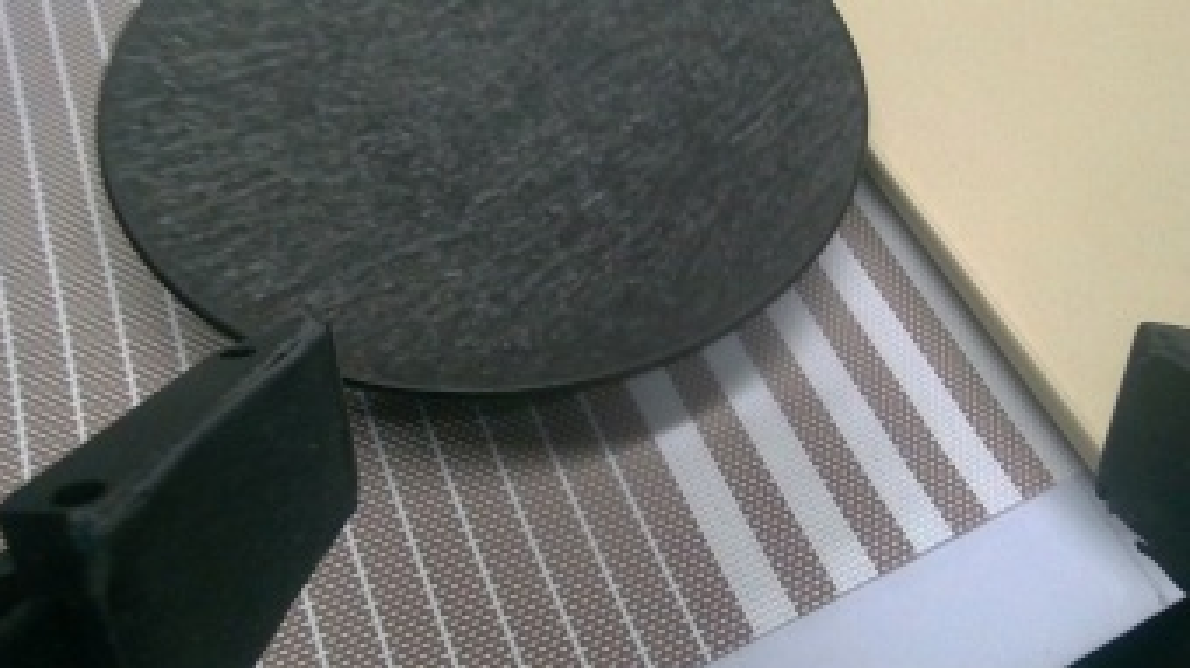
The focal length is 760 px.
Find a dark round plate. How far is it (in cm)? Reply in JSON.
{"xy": [523, 183], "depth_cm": 20.7}
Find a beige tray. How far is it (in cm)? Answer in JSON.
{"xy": [1149, 155], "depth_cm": 24.6}
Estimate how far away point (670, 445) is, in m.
0.190
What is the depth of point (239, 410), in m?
0.067
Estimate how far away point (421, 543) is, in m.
0.175
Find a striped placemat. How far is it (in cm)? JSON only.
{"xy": [610, 529], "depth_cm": 18.0}
